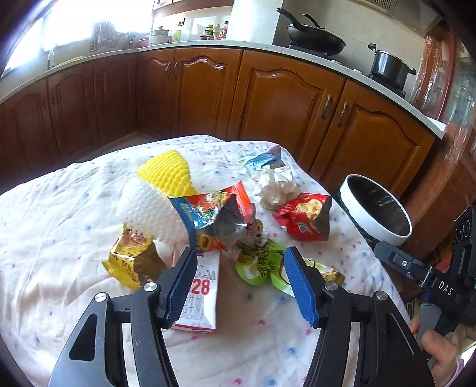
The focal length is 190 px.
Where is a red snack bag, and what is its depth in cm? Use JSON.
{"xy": [303, 217], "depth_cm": 22.4}
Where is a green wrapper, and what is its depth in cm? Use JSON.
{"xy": [259, 262], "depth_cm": 20.4}
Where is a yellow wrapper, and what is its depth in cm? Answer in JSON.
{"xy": [128, 259], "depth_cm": 14.4}
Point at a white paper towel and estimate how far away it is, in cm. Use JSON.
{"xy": [146, 205], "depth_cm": 16.4}
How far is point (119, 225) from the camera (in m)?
0.228
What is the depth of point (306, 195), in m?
0.249
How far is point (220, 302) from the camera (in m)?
0.185
